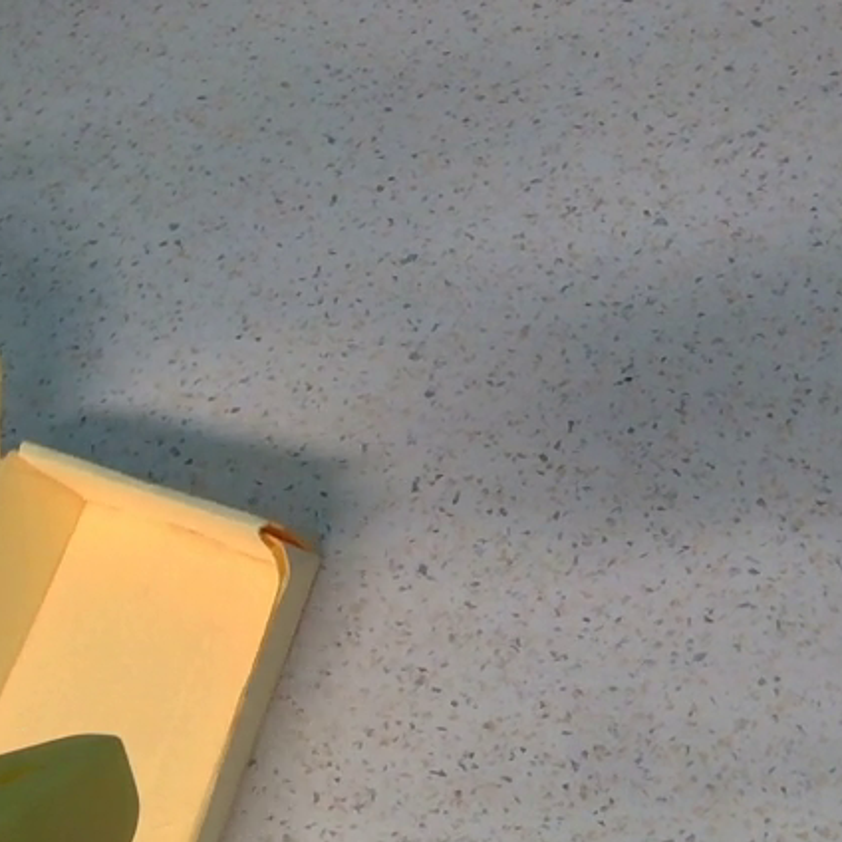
In this picture, the paper box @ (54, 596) is left of the gripper or right?
Relative to the end effector, the paper box falls on the left.
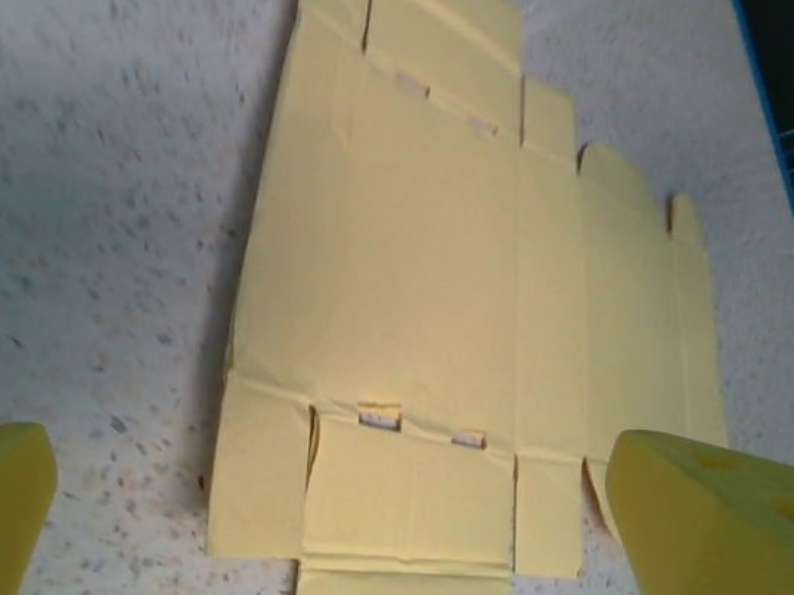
In this picture, the yellow paper box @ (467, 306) is left of the gripper or right?
Relative to the end effector, the yellow paper box falls on the right.
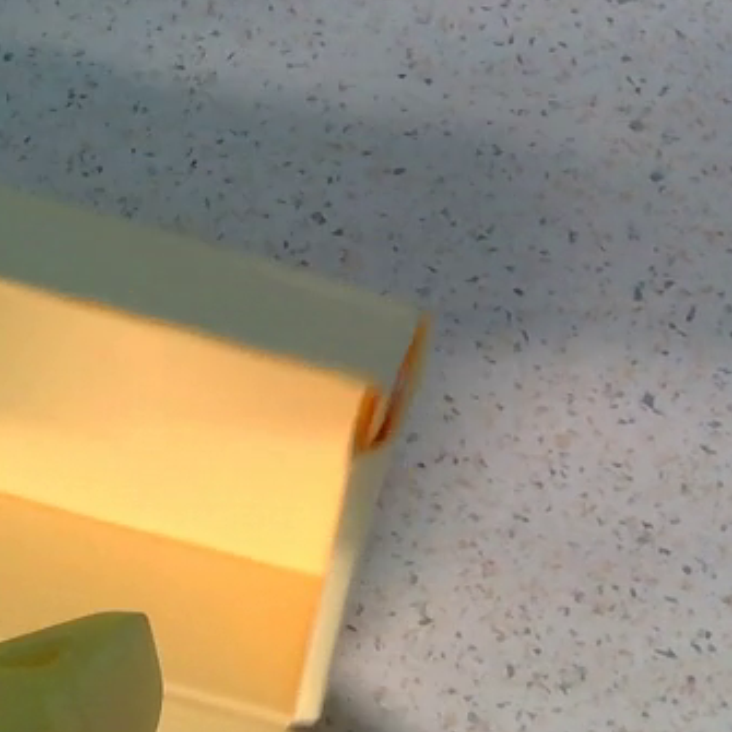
In this picture, the paper box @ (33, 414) is left of the gripper or right?
Relative to the end effector, the paper box falls on the left.
